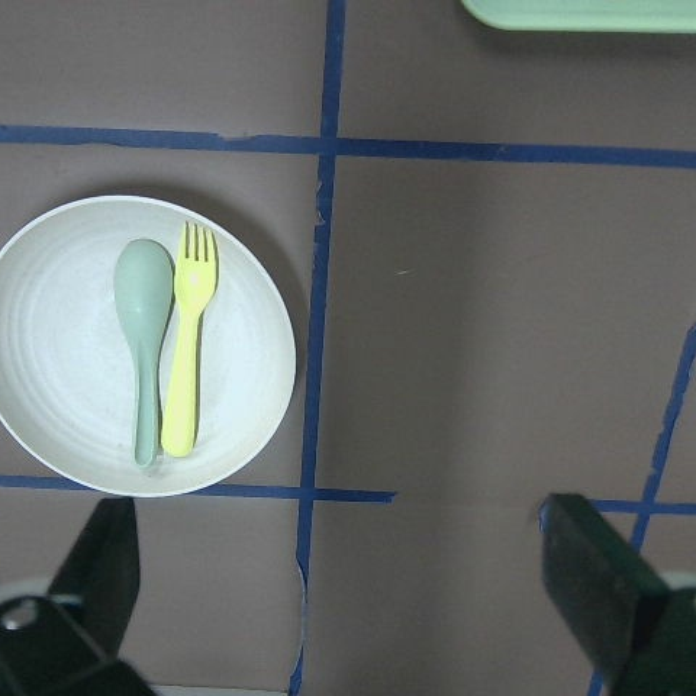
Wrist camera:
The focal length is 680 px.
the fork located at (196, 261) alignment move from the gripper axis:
2.9 inches to the left, 1.4 inches up
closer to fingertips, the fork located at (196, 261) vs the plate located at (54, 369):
The fork
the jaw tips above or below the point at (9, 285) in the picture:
Below
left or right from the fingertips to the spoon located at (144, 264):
Left
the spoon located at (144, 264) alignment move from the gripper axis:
4.2 inches to the left, 1.3 inches up
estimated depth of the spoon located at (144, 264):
16.2 inches
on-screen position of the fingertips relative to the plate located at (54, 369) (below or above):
Below
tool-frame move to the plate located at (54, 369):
6.8 inches to the left, 1.4 inches down, 11.1 inches forward
